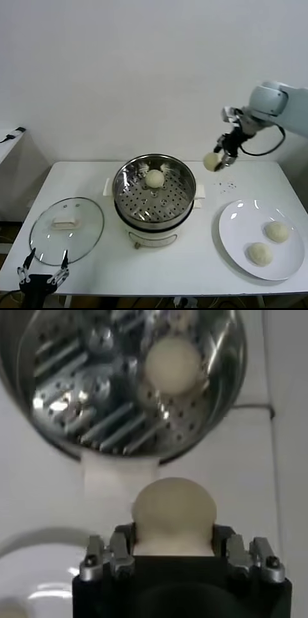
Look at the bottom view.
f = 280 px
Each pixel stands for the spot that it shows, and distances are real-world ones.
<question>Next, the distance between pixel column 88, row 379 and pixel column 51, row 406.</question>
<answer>0.062 metres.</answer>
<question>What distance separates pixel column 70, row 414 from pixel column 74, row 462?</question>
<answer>0.159 metres.</answer>
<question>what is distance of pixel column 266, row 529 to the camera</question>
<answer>0.532 metres.</answer>
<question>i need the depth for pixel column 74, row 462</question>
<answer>0.503 metres.</answer>
